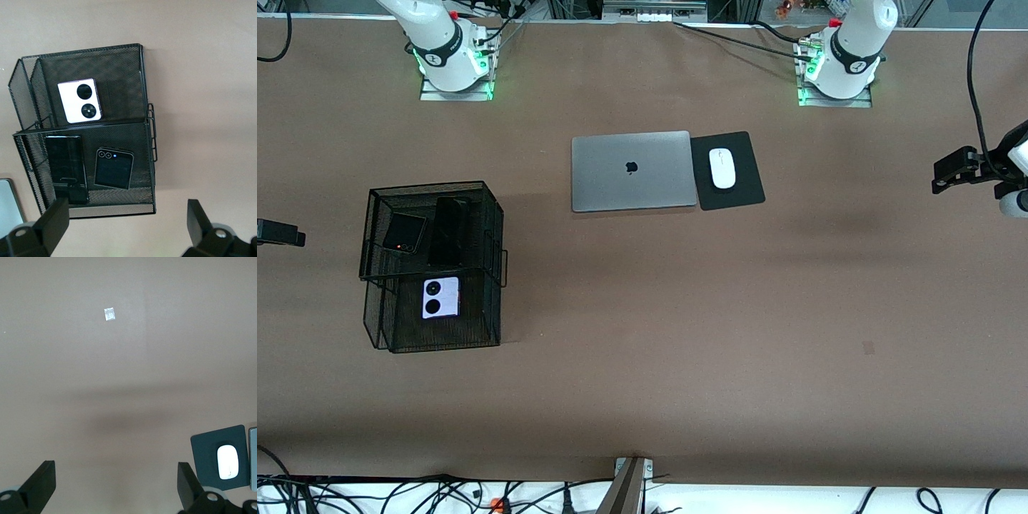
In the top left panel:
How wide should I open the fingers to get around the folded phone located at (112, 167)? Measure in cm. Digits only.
7.1
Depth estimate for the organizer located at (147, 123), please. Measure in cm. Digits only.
37.1
